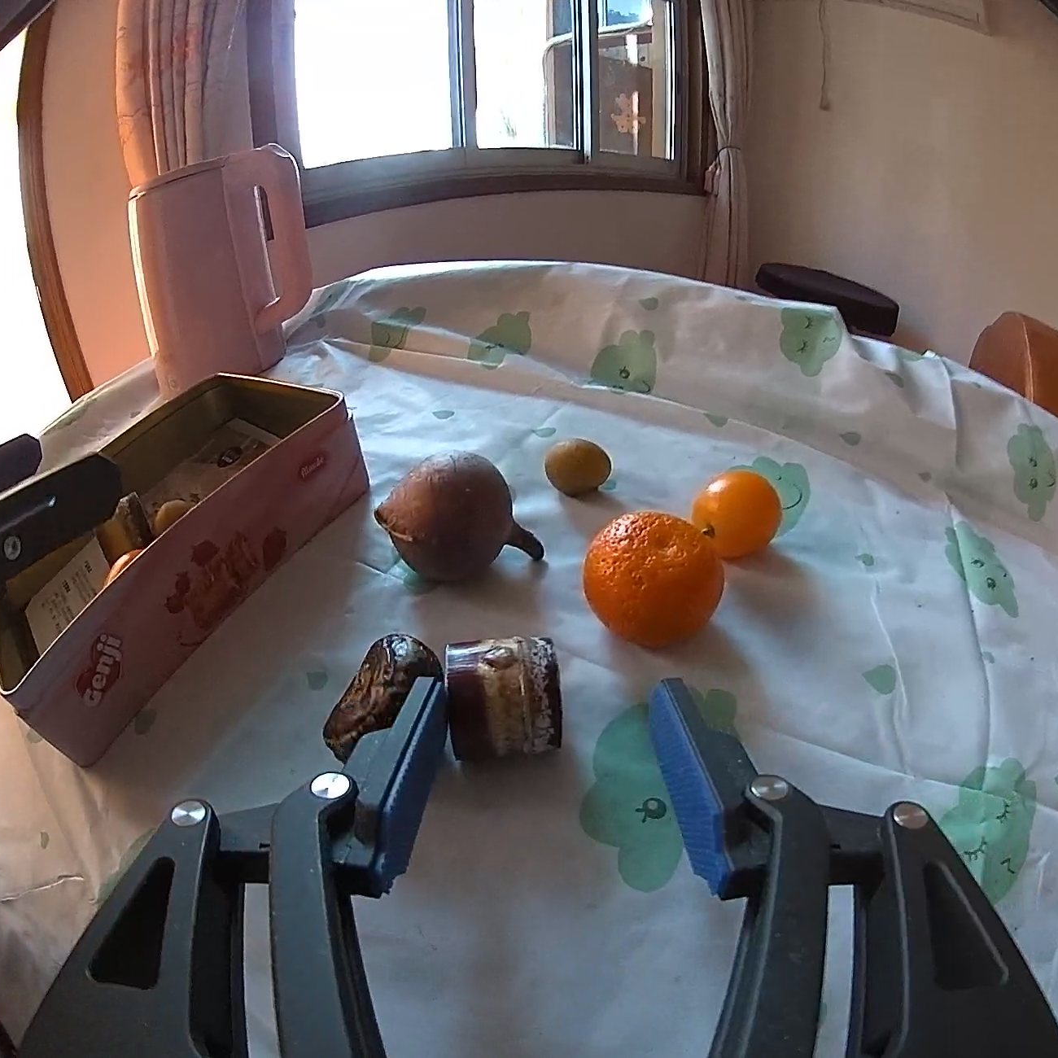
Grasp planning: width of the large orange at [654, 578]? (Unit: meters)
Roughly 0.04 metres.

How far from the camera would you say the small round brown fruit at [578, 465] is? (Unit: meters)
Roughly 0.22 metres.

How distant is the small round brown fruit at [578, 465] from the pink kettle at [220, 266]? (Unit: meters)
Roughly 0.36 metres.

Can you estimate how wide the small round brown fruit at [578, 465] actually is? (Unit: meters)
Roughly 0.03 metres.

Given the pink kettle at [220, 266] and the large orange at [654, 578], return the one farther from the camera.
The pink kettle.

